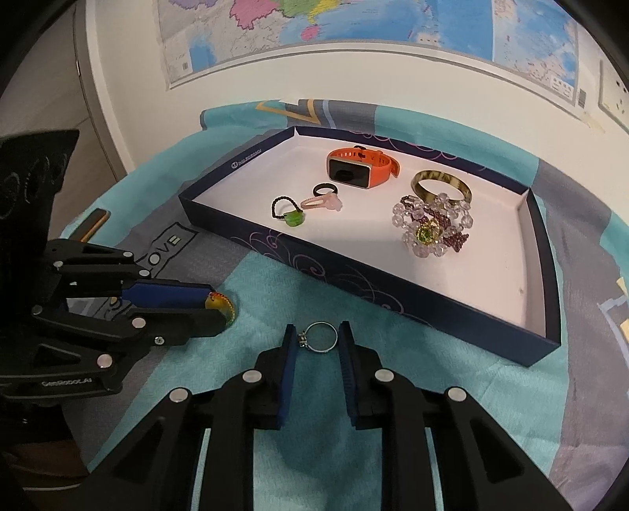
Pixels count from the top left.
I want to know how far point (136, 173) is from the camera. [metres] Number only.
0.336
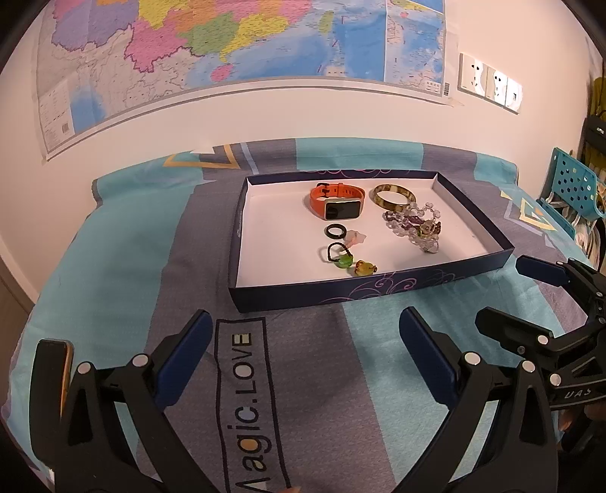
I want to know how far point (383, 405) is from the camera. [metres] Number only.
0.122
